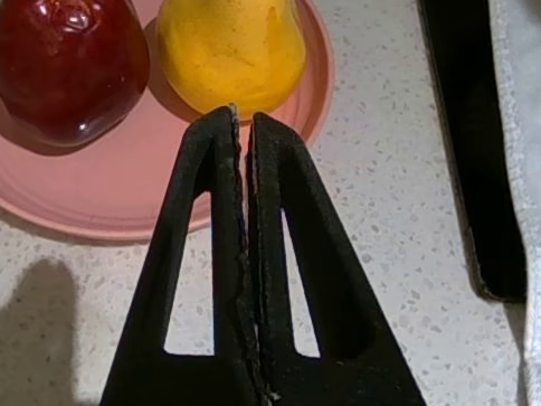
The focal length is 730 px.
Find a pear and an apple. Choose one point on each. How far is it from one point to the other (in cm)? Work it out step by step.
Pear: at (228, 29), depth ~ 32.0 cm
Apple: at (64, 55), depth ~ 30.5 cm
Difference across the image ~ 7.1 cm
Depth difference = 32.0 - 30.5 = 1.5 cm
Straight-line distance = sqrt(difference across the image**2 + depth difference**2) = sqrt(7.1**2 + 1.5**2) = 7.3 cm
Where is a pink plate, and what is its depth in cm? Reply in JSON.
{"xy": [88, 191], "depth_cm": 35.2}
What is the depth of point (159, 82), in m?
0.382
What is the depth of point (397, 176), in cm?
36.5
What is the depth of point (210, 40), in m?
0.327
